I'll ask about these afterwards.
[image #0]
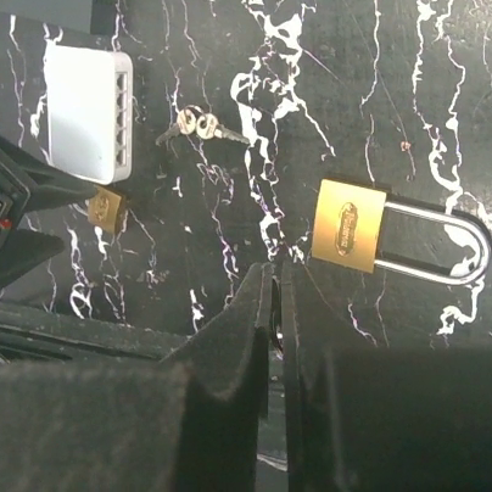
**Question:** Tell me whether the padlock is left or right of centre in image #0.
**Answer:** Right

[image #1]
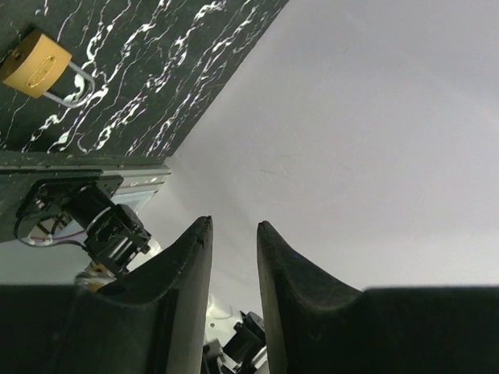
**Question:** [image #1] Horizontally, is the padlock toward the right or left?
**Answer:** Left

